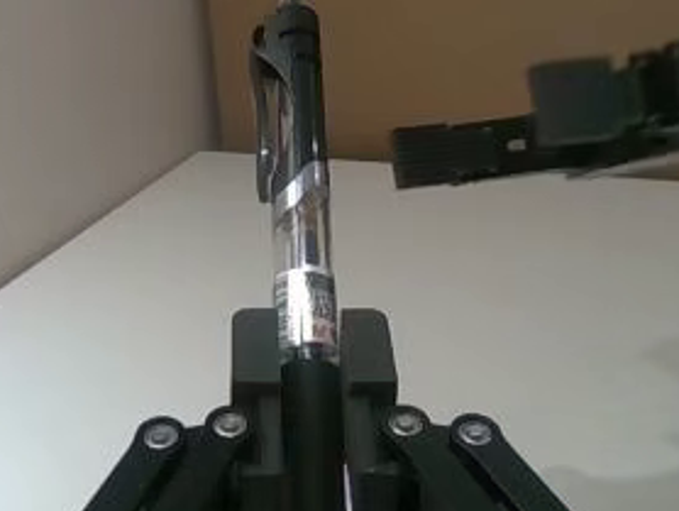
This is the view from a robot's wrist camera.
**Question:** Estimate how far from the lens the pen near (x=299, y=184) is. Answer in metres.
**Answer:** About 0.177 m.

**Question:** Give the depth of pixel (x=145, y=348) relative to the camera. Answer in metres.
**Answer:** About 0.532 m.

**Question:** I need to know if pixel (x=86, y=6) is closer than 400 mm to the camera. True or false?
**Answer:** False.

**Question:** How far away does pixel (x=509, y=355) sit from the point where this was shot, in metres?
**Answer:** About 0.525 m.

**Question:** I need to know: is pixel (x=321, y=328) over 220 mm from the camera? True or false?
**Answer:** False.

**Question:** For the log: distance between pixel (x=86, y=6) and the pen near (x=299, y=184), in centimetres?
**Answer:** About 54.5 cm.

